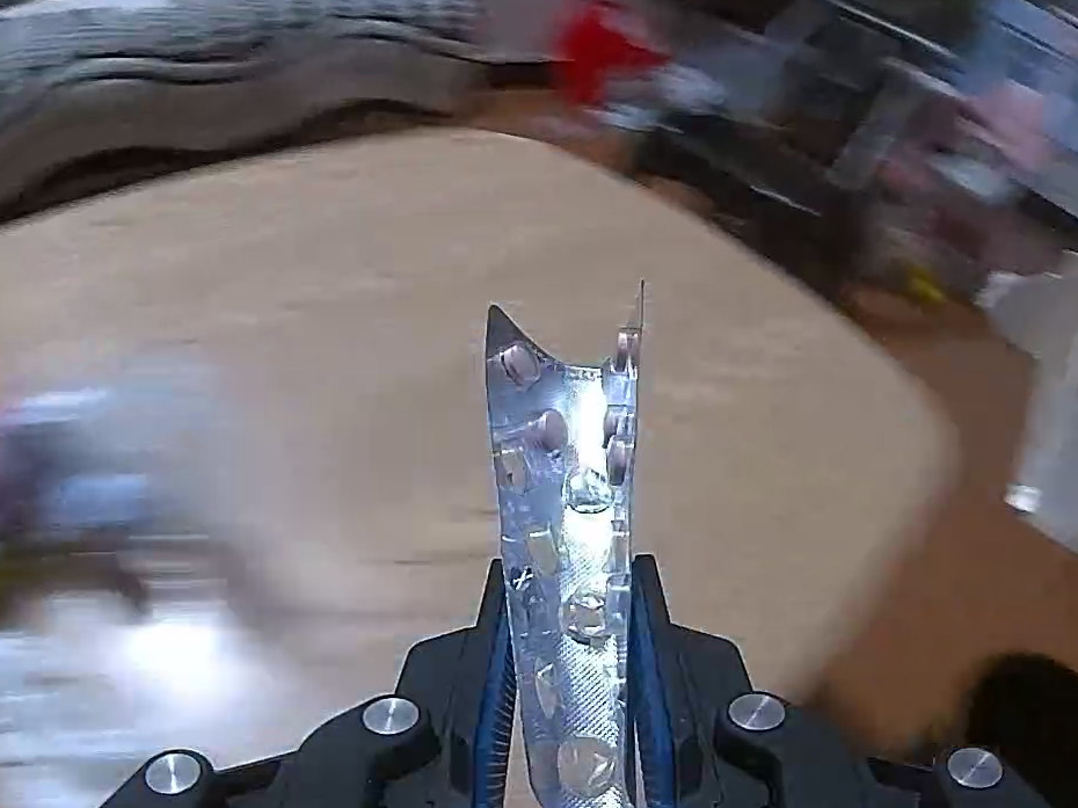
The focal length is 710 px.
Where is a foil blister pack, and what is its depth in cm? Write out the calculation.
Location: (563, 422)
Endpoints: (503, 556), (629, 558)
Size in pixels = sqrt((629 - 503)^2 + (558 - 556)^2) = 126 px
Actual size ≈ 2.1 cm
Distance = focal length * actual size / size in pixels = 710 * 2.1 / 126 = 11.8 cm
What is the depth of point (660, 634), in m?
0.097
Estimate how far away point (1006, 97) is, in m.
1.508
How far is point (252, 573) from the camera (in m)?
0.250
